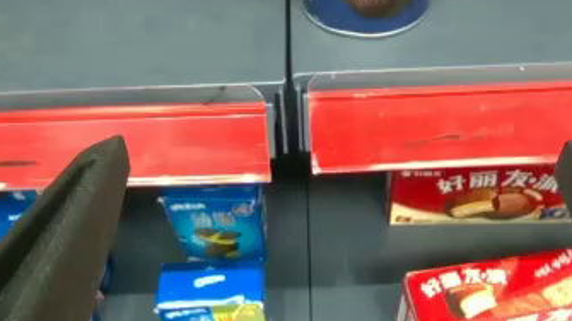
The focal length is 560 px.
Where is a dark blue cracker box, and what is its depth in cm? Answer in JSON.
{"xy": [215, 214], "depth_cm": 57.0}
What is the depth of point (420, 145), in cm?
28.0
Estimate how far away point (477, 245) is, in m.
0.66
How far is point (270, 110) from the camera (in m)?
0.27
